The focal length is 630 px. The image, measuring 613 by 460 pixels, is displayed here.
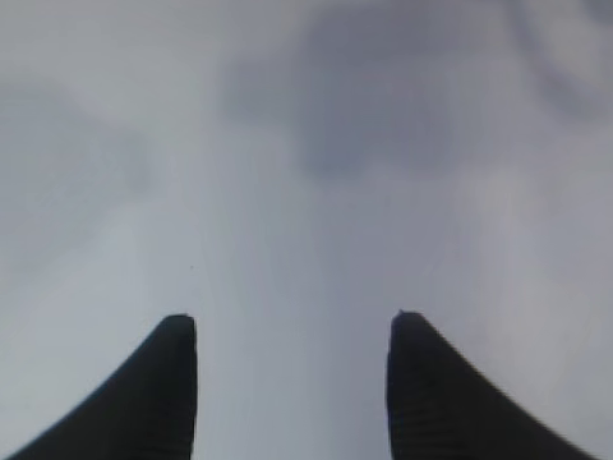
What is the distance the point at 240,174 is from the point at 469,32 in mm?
104

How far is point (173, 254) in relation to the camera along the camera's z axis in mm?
238

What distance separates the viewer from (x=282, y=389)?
0.815ft

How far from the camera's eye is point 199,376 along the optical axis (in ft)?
0.80

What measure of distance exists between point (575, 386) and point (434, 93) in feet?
0.43

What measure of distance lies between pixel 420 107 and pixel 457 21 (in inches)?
1.42

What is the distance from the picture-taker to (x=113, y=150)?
0.23 metres

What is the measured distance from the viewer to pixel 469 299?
25.3 centimetres

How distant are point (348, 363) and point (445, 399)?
0.16 meters

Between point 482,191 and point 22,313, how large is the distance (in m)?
0.18

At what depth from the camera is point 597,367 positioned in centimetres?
26.3

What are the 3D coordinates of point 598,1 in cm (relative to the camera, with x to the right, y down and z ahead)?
(11.4, -8.9, 24.7)

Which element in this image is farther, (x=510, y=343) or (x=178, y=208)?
(x=510, y=343)

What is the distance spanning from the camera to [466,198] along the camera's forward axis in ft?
0.82

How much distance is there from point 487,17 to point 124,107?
14.3cm

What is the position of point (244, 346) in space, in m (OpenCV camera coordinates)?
(-0.024, 0.045, 0.245)

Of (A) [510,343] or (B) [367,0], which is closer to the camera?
(B) [367,0]

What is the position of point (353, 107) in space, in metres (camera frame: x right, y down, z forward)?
(0.018, -0.047, 0.240)

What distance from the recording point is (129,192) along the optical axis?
0.765 ft

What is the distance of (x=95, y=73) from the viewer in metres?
0.23

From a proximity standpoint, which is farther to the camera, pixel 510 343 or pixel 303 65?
pixel 510 343
